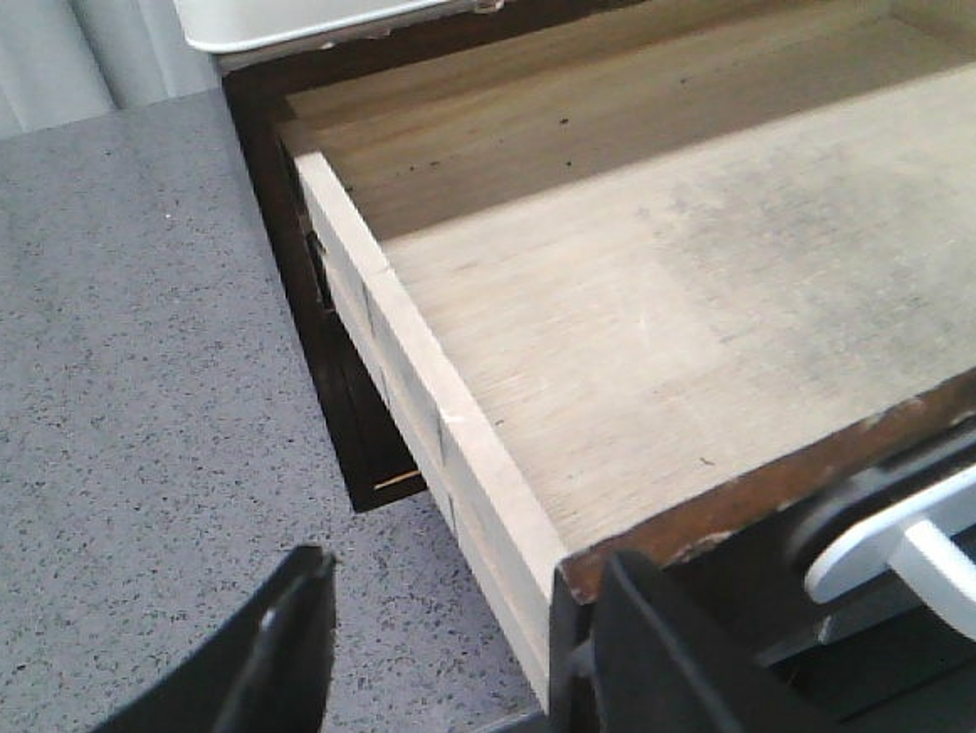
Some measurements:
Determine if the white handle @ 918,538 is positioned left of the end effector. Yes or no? no
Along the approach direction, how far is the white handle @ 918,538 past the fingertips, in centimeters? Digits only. 4.8
